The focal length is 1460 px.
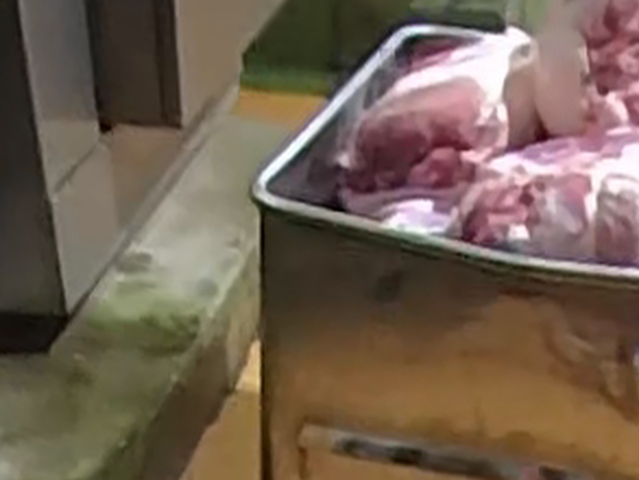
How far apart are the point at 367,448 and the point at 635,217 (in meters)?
0.427

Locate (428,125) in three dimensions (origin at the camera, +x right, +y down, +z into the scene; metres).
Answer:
(0.139, -0.145, 1.860)

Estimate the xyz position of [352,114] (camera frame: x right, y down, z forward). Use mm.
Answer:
(44, -165, 1941)

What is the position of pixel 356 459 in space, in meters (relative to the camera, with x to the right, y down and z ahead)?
(0.043, 0.253, 1.674)

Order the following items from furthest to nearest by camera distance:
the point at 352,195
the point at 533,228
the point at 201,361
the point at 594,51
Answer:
the point at 201,361, the point at 352,195, the point at 594,51, the point at 533,228

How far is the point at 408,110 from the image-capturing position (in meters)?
1.904

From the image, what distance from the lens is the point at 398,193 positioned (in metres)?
1.848

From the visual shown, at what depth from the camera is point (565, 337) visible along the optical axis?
1.653 m

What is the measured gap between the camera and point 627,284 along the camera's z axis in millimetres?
1505

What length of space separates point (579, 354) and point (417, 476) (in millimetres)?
249

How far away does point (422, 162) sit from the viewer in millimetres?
1843

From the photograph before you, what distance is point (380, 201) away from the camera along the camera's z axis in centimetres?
184.8

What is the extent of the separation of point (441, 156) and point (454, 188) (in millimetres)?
45

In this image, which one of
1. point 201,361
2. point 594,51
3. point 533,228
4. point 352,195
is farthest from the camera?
point 201,361

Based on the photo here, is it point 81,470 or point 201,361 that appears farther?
point 201,361

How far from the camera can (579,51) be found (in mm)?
1642

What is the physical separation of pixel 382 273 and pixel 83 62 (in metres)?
0.764

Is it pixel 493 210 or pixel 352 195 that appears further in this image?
pixel 352 195

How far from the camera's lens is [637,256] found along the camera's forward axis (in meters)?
1.469

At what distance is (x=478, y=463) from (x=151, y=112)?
93.8cm

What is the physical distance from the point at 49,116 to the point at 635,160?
3.272ft

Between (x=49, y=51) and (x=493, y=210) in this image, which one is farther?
(x=49, y=51)

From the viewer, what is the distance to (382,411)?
1693 millimetres
